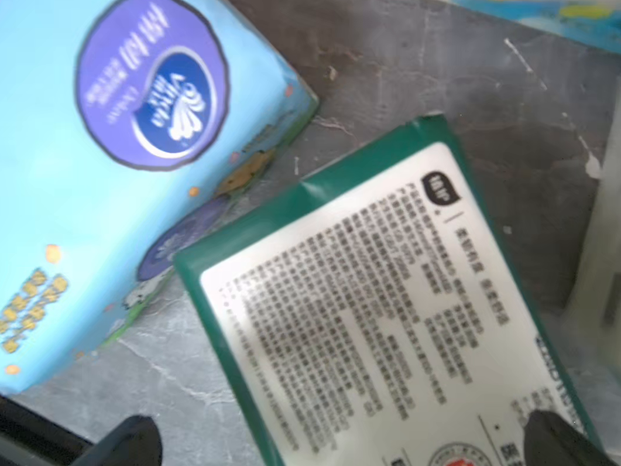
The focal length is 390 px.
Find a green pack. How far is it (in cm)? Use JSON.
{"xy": [382, 348], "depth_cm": 10.3}
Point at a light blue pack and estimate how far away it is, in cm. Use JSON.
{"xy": [93, 104], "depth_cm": 11.5}
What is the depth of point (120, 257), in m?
0.122
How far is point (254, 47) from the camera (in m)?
0.108
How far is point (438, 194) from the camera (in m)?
0.102
